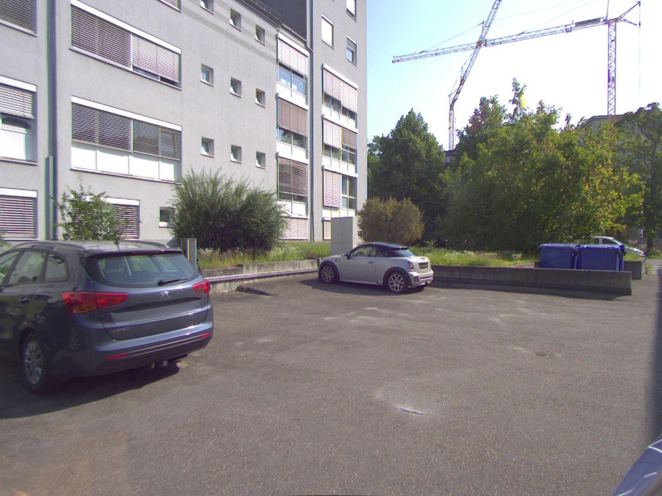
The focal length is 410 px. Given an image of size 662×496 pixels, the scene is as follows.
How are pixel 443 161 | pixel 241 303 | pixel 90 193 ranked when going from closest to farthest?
pixel 241 303 → pixel 90 193 → pixel 443 161

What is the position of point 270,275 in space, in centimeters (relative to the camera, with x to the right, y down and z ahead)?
(-193, 86, 1312)

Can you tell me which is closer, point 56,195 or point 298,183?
point 56,195

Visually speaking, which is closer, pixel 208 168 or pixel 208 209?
pixel 208 209

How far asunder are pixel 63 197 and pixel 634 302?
16.0m

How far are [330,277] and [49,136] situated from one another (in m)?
9.66

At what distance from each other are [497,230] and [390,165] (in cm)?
1903

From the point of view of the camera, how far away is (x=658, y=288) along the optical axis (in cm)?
1212

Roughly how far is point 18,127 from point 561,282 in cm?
1615

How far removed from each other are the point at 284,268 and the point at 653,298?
998 centimetres

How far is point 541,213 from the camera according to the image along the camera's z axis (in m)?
20.3

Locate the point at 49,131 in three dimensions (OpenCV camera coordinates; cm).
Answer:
(-871, -346, 1268)

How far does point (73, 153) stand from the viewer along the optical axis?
13.4 meters

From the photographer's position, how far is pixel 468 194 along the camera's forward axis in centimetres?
2179

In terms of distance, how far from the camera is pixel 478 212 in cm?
2002

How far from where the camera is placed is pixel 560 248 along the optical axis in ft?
50.1

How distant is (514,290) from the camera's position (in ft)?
37.2

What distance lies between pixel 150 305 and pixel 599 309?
28.5 ft

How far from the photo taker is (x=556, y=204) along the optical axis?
20661mm

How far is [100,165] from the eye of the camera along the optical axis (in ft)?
46.4

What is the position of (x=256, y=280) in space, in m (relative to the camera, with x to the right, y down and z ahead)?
(-2.27, 0.97, 12.53)

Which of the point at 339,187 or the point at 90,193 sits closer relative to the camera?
the point at 90,193

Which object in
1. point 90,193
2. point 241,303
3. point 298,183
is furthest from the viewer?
point 298,183
